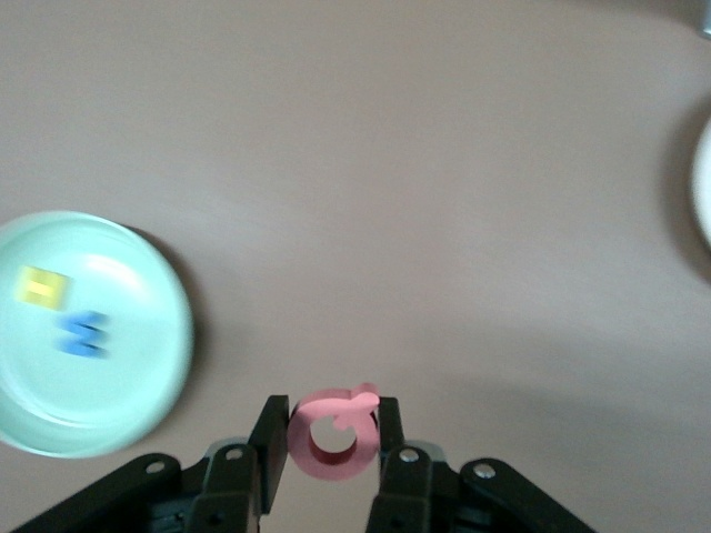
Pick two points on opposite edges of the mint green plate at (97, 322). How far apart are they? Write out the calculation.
Physical size ≈ 19.4 cm
Opposite edges: (96, 217), (96, 454)
Size in pixels = 454 - 217 = 237 px
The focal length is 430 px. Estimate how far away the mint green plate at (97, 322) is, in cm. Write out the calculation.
Distance from the camera = focal length · physical size / size in pixels = 430 · 19.4 / 237 = 35.2 cm
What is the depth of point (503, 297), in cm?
36.5
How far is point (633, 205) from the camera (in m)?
0.36
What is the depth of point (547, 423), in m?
0.36
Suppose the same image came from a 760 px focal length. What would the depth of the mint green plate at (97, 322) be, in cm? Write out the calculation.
Distance from the camera = focal length · physical size / size in pixels = 760 · 19.4 / 237 = 62.2 cm
